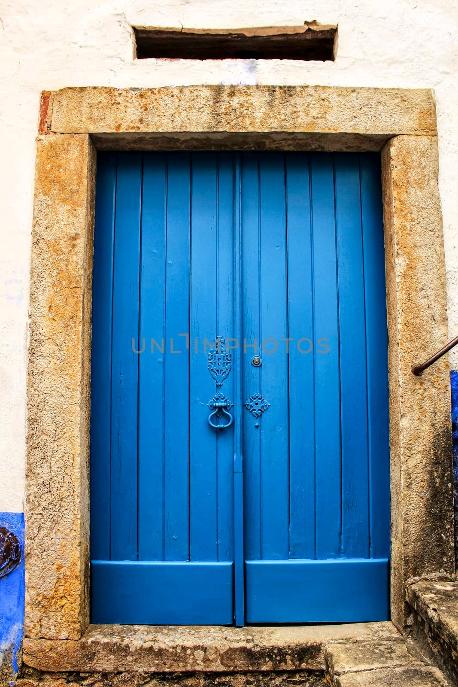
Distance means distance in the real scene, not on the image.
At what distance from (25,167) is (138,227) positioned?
0.60 meters

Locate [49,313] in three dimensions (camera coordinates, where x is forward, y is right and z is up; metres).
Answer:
(2.11, -0.85, 0.14)

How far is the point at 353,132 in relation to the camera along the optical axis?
2.15 metres

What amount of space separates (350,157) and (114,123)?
1213 mm

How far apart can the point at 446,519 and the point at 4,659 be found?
2.13 metres

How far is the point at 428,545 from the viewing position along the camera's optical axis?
205 cm

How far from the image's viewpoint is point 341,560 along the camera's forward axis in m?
2.18

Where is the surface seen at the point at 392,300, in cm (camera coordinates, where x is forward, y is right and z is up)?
(218, 80, 21)

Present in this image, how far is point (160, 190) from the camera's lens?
91.0 inches

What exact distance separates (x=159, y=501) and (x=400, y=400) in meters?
1.27

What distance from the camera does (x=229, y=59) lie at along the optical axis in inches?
86.8

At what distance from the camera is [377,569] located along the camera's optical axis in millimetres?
2168

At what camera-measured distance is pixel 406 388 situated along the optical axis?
2088mm

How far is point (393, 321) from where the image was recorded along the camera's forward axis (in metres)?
2.16

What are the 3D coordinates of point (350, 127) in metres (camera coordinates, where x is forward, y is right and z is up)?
(2.15, 0.59, 1.05)

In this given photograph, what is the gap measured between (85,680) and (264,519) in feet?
3.49

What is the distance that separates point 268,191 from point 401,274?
80 cm

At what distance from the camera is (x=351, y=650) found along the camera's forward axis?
1.93m
